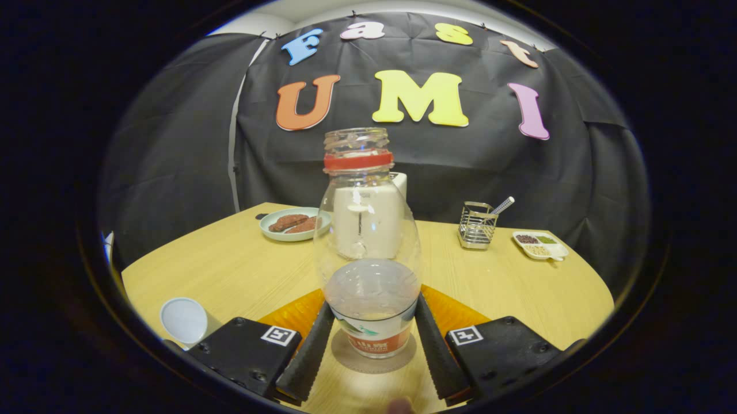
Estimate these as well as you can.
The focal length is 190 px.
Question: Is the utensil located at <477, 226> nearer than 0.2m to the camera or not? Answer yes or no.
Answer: No.

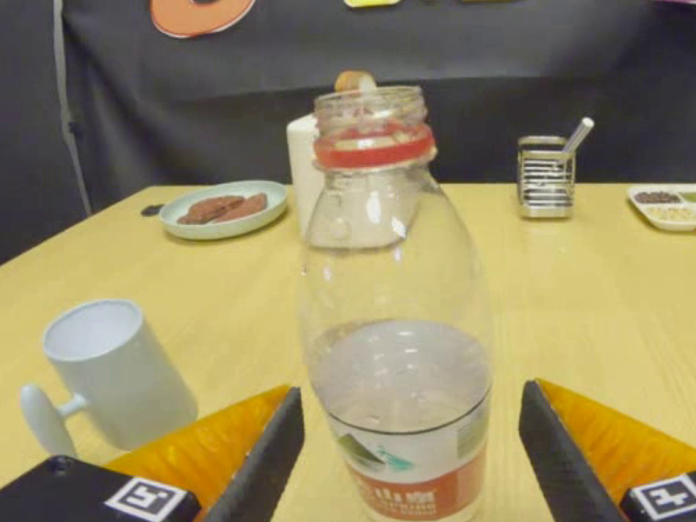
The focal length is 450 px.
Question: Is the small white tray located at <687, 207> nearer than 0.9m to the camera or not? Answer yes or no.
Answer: Yes.

